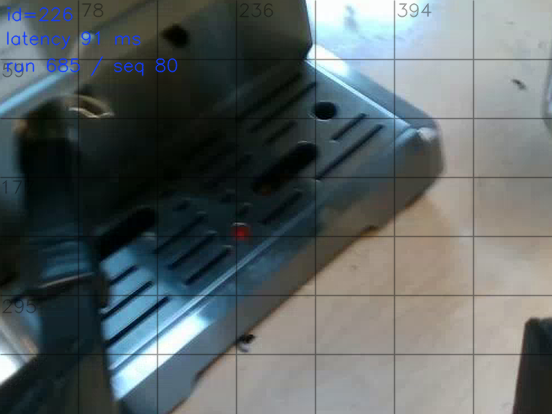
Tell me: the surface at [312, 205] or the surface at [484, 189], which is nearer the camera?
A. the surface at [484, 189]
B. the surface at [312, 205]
B
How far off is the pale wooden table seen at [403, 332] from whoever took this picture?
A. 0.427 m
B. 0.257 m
A
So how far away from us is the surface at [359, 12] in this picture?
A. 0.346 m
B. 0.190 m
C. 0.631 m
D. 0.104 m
C
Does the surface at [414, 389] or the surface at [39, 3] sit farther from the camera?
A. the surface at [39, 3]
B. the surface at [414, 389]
B
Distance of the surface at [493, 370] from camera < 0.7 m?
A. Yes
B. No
A
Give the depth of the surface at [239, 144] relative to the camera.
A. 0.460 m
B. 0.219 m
A
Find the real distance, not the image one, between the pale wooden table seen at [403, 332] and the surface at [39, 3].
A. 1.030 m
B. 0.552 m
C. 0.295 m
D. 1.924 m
C
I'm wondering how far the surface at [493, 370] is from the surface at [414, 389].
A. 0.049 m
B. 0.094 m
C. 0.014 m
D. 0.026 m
A
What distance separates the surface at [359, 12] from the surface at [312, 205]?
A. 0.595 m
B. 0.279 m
B
